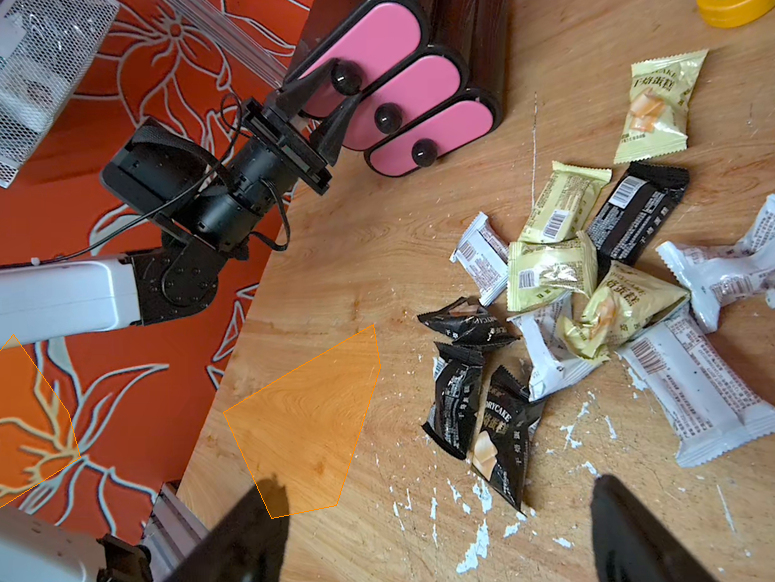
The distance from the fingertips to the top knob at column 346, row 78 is 39.6 centimetres.
